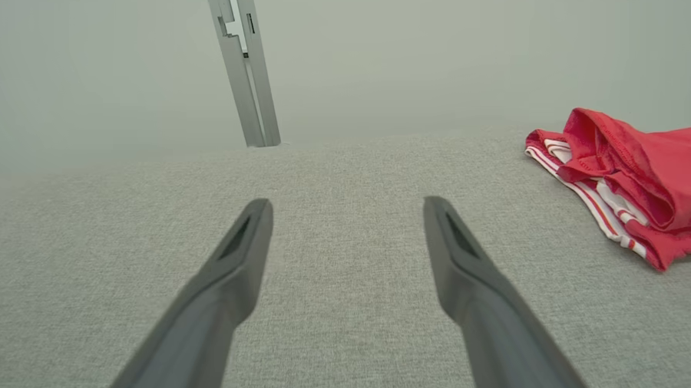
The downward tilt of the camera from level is 35°.
